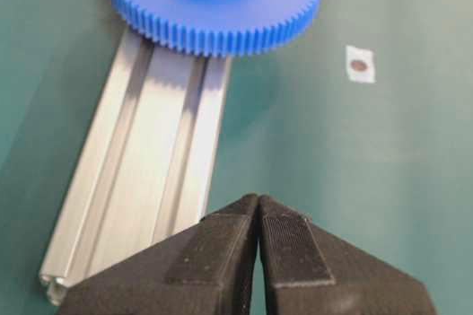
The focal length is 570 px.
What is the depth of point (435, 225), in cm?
32.3
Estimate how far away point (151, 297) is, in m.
0.093
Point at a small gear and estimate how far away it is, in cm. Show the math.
Pixel: (217, 15)
Edge pixels: (121, 16), (314, 16)
Span in the image = 314 - 121 = 193 px
Physical span ≈ 11.3 cm
Distance = focal length · physical span / span in the image = 570 · 11.3 / 193 = 33.4 cm
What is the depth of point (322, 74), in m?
0.381
